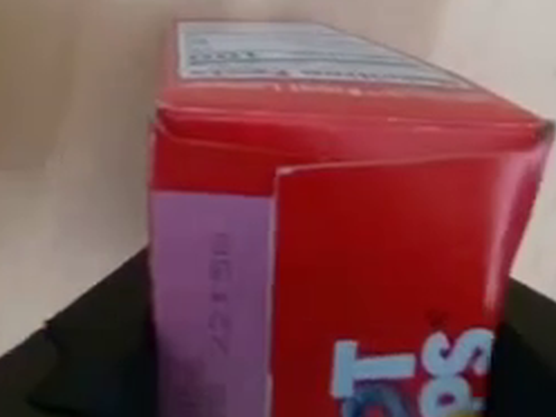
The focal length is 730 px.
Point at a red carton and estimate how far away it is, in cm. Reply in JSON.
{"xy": [346, 171], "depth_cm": 7.2}
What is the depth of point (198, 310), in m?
0.075
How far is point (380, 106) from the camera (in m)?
0.076
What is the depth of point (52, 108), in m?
0.187
